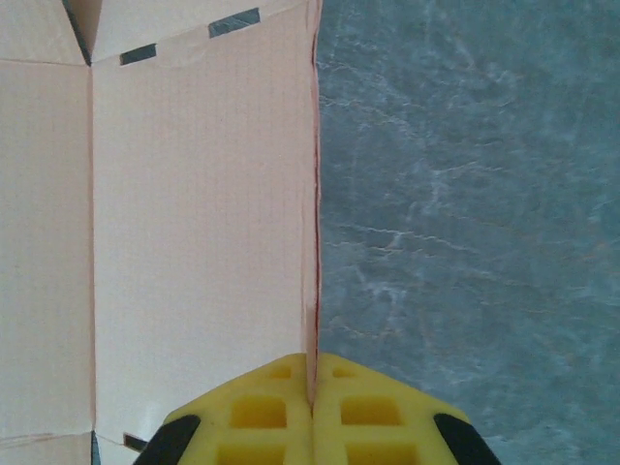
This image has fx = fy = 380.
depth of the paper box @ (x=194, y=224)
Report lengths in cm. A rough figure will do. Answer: 16cm
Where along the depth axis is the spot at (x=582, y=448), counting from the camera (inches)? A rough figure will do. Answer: 11in
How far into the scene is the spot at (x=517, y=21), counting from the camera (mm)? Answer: 243mm
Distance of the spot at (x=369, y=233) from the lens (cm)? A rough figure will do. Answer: 20cm
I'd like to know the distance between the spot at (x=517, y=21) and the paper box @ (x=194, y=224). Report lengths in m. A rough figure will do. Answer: 0.24m
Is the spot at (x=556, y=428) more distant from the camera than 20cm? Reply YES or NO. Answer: YES
